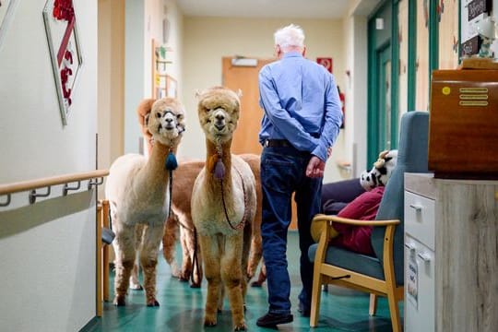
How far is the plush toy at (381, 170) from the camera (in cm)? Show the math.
Edges: (397, 150), (363, 188)
True size ≈ 30.7 cm
Size in the image = √((397 − 363)² + (188 − 150)²) = 51 px
Focal length ≈ 620 px
Distance from the camera = focal length × true size / size in the image = 620 × 30.7 / 51 = 373.2 cm
